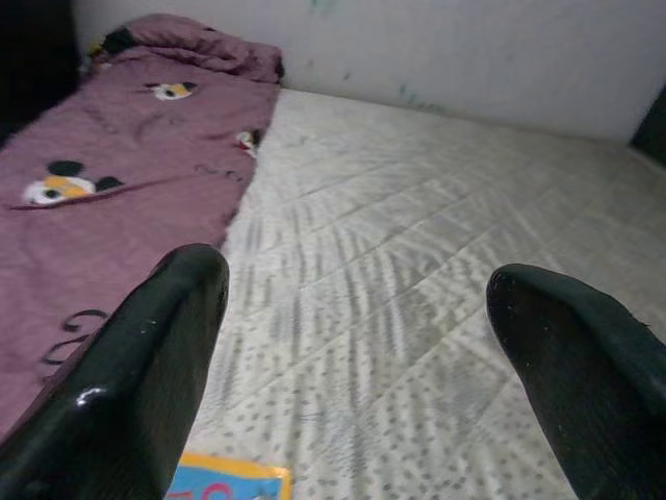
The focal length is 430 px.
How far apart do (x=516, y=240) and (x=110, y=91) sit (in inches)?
37.57

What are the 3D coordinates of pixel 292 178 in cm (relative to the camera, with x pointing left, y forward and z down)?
(8.6, 85.6, -14.3)

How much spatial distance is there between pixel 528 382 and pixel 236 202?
68.7 cm

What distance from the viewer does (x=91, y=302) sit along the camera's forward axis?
48.4 cm

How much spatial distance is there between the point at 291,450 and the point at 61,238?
42.6 centimetres

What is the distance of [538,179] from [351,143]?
505 millimetres

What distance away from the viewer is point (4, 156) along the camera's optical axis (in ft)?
2.37

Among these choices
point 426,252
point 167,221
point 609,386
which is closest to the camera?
point 609,386

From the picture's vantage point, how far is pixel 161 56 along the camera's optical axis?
3.865ft

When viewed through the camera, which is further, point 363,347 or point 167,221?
point 167,221

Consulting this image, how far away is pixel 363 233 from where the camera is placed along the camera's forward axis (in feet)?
2.43

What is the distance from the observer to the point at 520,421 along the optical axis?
0.48 metres

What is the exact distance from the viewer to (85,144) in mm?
787

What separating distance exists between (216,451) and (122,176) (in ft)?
1.71

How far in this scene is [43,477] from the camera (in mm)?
49

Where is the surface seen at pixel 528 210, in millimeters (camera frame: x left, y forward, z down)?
(-430, 935, -85)

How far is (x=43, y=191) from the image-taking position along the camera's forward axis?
2.167ft

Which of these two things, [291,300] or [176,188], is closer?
[291,300]

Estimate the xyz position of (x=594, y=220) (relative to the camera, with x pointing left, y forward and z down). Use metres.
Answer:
(-0.598, 0.964, -0.066)

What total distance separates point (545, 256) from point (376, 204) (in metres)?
0.34

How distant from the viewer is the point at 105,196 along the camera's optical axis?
2.195 feet

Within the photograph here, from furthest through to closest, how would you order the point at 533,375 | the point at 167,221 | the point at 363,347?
the point at 167,221 → the point at 363,347 → the point at 533,375

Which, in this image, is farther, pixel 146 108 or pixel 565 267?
pixel 146 108
